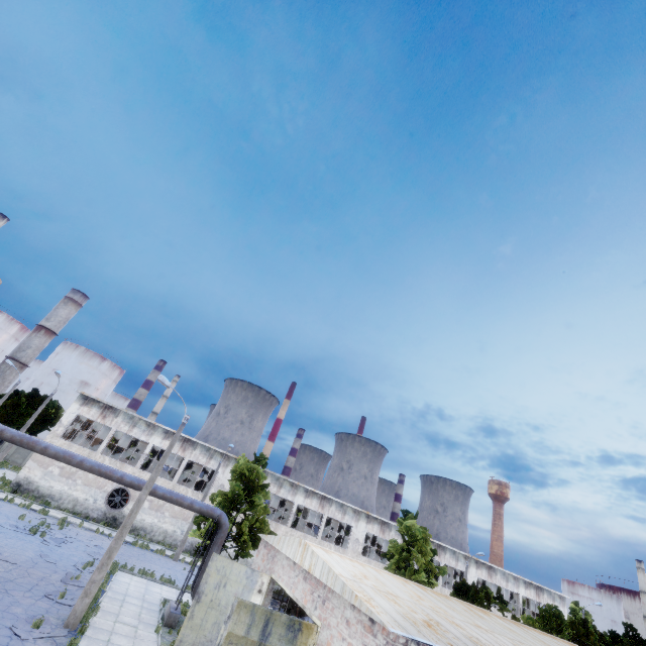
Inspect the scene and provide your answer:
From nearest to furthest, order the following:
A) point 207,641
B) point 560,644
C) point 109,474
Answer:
point 207,641 → point 560,644 → point 109,474

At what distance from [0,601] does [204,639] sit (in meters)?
8.25

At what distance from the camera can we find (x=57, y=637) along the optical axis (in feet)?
39.5

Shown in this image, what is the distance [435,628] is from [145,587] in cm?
2000

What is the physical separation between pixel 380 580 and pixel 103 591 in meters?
15.9

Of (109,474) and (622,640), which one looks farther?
(622,640)

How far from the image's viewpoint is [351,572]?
10.7 m

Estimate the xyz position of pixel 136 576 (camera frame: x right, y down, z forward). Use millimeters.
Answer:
(-12324, 16799, 21375)

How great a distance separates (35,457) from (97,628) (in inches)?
994

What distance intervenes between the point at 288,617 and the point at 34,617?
11.0 metres

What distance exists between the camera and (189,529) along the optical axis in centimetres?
2998

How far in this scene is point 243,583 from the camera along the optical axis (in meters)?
14.1

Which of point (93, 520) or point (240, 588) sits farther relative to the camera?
point (93, 520)

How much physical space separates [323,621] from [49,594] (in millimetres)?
14002

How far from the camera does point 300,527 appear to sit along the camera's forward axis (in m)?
40.5

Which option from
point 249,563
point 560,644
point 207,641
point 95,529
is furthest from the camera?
point 249,563

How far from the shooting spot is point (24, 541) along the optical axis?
1986 centimetres

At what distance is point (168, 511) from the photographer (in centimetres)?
3359

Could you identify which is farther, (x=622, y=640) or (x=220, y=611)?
(x=622, y=640)

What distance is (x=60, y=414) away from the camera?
183ft

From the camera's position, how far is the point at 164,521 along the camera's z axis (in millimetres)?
33156

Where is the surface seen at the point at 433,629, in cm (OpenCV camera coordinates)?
(288, 799, 842)

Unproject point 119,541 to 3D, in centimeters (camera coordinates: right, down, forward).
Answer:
(-906, 974, 1439)
